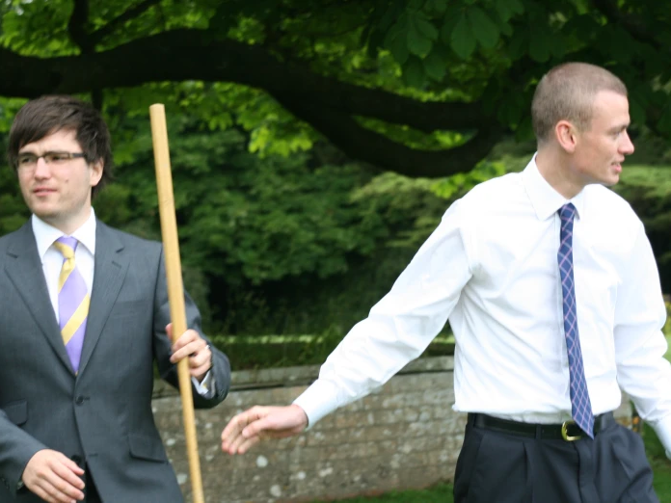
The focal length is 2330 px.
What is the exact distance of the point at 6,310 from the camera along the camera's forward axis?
6853mm

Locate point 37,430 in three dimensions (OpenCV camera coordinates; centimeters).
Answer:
(-88, 52, 684)

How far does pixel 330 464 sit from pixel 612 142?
11.5 meters

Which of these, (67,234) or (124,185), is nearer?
(67,234)

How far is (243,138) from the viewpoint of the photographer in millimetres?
68118

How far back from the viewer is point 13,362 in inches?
269

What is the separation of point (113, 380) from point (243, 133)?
2491 inches

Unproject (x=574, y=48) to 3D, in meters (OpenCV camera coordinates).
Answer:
(1.85, -1.58, 18.13)

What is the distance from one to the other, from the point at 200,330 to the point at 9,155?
2.73 feet

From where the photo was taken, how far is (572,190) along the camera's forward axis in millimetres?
7463

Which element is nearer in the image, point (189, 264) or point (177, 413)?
point (177, 413)

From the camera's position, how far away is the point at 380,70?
2888 centimetres

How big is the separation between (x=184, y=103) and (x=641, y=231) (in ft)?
66.8

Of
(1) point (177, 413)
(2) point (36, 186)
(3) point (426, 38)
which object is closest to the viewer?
(2) point (36, 186)

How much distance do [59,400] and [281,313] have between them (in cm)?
1681

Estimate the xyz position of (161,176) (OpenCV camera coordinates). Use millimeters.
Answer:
(-490, -210, 6565)

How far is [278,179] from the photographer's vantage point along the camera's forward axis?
229ft

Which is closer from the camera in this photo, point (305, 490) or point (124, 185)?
point (305, 490)

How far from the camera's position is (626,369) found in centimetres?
775

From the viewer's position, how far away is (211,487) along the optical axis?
17732 millimetres

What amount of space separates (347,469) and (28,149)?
11.9 meters

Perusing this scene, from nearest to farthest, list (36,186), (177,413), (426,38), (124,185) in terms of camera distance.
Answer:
1. (36,186)
2. (426,38)
3. (177,413)
4. (124,185)

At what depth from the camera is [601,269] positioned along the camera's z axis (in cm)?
740
